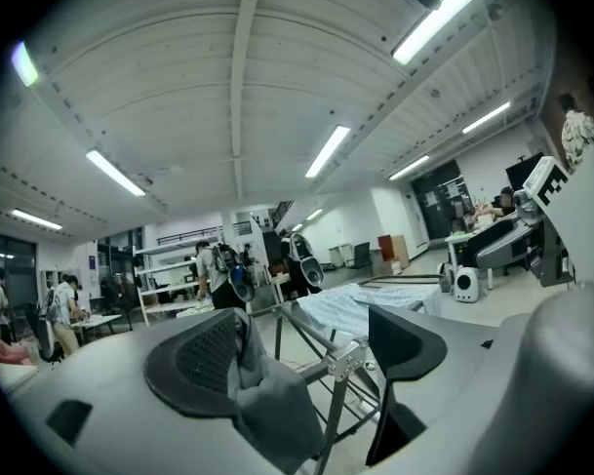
Tell me the distance between point (302, 298) and point (211, 253). (in metres)
Answer:
~1.61 metres
Tell me the distance between point (414, 151) and point (216, 302). (in metres)
Answer:
~5.11 metres
Tell me the distance between point (205, 275) and point (319, 308). (in metres)
Answer:
~1.81 metres
What's the z-distance of point (216, 302) from the camera, in metres?
Answer:
~1.63 metres
What's the depth of point (414, 151) in this frame, in metres?
Answer:
~2.83 metres
closer to camera: point (241, 124) or point (319, 308)?
Answer:
Point (319, 308)
What is the range offset of point (211, 253) behind point (302, 298), in metres?
Answer:
~1.12 metres
